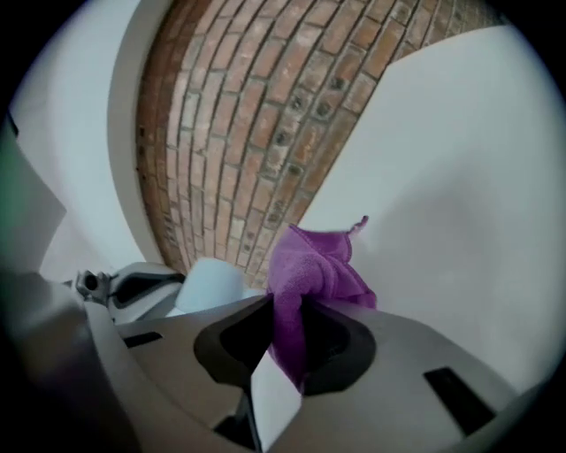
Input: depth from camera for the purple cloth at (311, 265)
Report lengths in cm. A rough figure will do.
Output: Roughly 10 centimeters from the viewpoint.
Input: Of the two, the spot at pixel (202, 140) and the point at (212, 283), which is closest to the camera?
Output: Going with the point at (212, 283).
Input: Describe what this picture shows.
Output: A gripper with black fingers holds a purple cloth near a plain white surface, with a brick-patterned area beyond it.
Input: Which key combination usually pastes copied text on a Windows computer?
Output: Ctrl+V
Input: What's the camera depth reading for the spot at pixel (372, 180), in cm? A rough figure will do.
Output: Close to 18 centimeters.
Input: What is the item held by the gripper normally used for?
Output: Wiping and cleaning surfaces
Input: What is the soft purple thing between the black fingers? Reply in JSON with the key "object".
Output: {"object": "cloth"}
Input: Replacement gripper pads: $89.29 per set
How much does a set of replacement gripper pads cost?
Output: $89.29 per set
